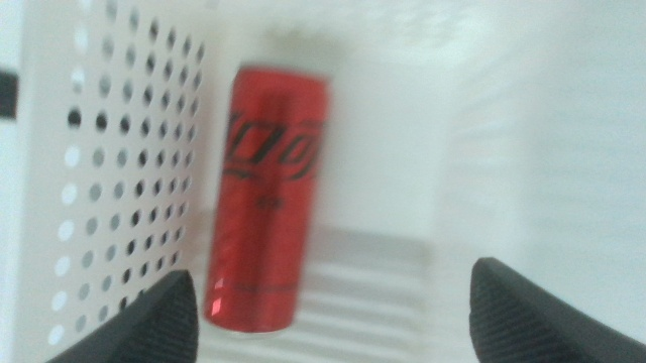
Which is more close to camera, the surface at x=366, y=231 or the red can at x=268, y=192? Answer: The red can at x=268, y=192.
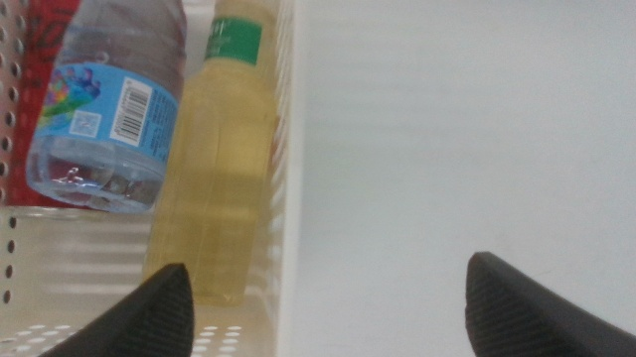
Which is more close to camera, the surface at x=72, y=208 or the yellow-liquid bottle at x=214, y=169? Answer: The yellow-liquid bottle at x=214, y=169.
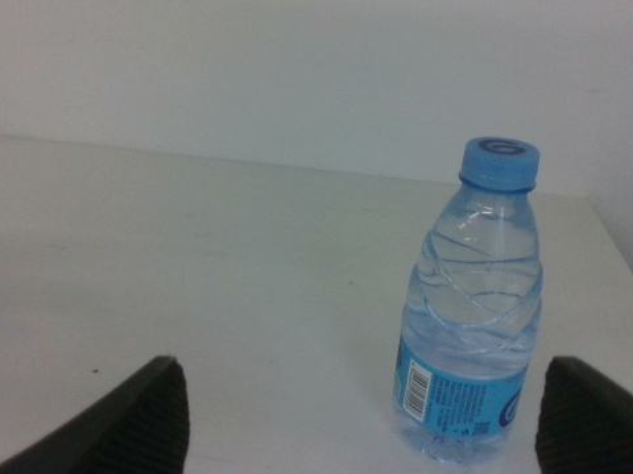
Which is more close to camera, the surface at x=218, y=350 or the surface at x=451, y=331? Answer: The surface at x=451, y=331.
